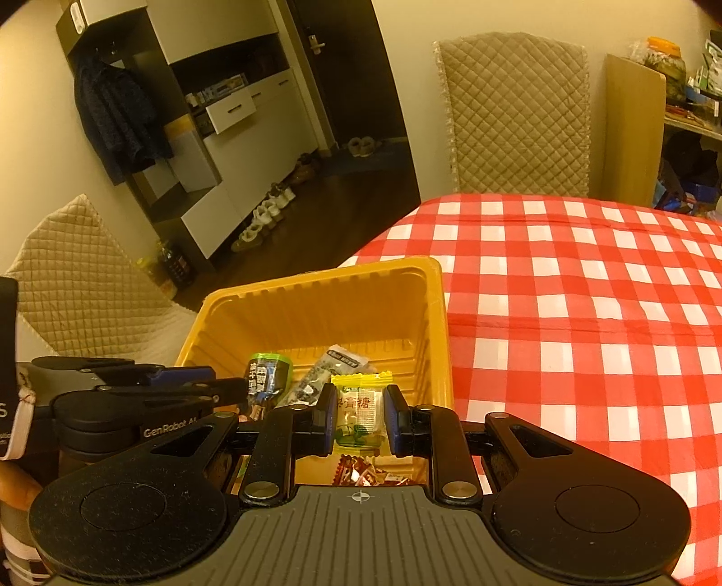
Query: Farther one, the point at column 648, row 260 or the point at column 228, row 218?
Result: the point at column 228, row 218
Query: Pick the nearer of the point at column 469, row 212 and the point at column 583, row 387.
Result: the point at column 583, row 387
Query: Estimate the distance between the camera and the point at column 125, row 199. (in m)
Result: 1.59 metres
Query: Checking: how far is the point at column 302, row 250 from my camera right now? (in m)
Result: 1.85 metres
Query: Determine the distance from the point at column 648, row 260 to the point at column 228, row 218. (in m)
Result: 2.14 metres
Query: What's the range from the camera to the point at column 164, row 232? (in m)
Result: 1.79 metres
